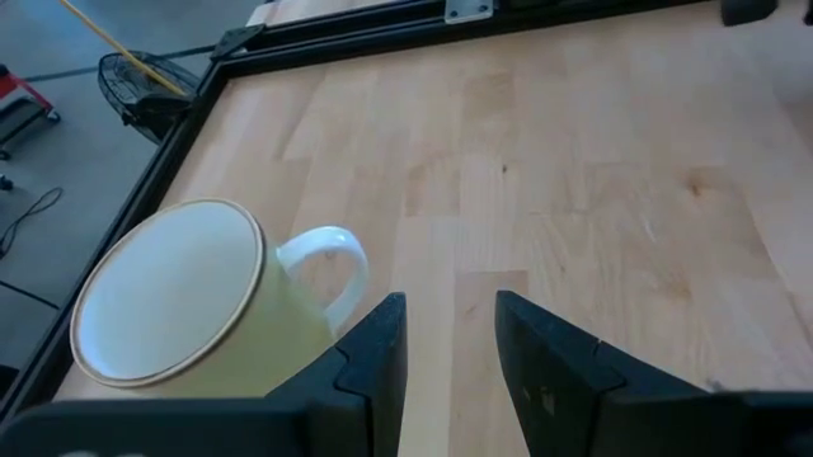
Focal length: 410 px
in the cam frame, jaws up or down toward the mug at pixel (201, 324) down
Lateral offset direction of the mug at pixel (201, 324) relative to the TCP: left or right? left
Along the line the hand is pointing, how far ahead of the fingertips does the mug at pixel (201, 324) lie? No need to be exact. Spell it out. five centimetres
